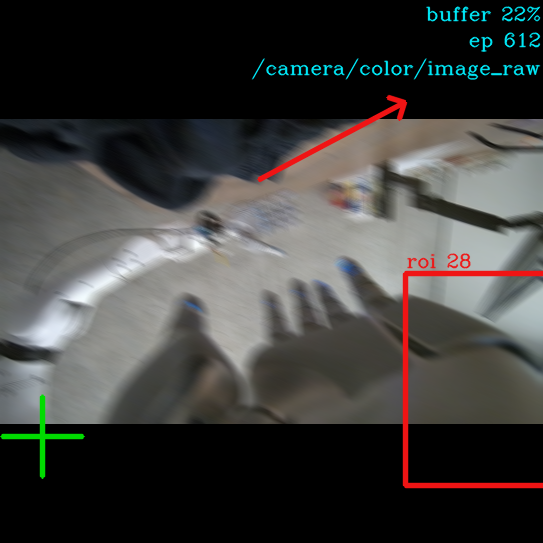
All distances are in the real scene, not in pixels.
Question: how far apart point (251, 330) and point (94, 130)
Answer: 1.100 m.

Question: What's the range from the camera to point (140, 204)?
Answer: 0.634 m.

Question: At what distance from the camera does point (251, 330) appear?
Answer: 1.140 m.

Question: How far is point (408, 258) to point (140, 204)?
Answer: 1.956 m.

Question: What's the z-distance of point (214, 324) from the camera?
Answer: 1.035 m.

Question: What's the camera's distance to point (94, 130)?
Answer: 0.097 m.

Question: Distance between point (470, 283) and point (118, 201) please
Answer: 2.725 m.

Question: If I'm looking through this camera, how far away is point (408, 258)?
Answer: 1.673 m.

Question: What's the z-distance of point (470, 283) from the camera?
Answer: 1.786 m.

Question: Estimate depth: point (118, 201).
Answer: 0.761 m.

